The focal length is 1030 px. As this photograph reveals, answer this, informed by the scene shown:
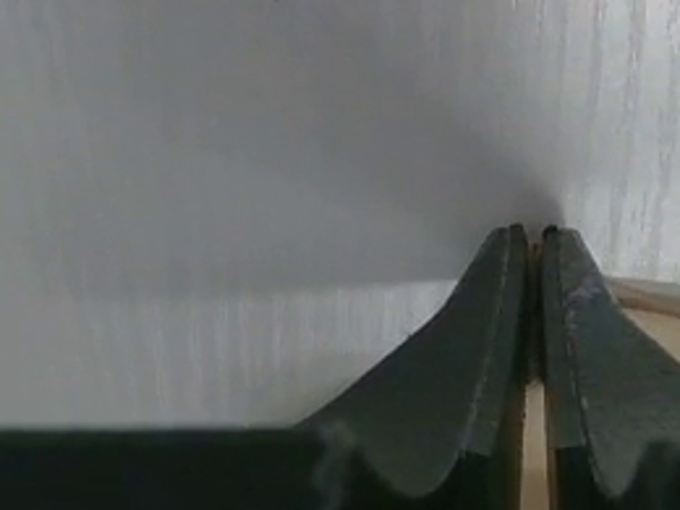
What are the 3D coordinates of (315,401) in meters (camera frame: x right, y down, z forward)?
(-0.003, 0.022, 0.161)

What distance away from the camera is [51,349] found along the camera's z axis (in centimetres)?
15.8

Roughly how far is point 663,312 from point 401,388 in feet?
0.24

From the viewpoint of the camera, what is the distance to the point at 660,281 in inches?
5.82

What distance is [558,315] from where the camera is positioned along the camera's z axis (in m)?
0.11

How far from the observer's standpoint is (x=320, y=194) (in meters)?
0.14

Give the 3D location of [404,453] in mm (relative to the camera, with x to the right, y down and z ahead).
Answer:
(5, 14, 74)

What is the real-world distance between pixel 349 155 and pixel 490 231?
0.075 feet

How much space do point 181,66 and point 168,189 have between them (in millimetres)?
18

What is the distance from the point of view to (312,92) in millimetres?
137

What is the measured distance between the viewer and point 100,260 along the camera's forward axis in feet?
0.49

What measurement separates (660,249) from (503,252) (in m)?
0.03

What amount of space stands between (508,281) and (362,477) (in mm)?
81

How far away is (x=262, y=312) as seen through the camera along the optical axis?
153 millimetres

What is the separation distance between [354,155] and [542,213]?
0.03 metres

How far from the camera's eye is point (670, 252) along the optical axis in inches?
5.73

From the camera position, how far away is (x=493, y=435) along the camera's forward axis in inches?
3.08

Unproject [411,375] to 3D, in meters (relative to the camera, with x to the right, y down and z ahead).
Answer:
(0.007, 0.010, 0.093)
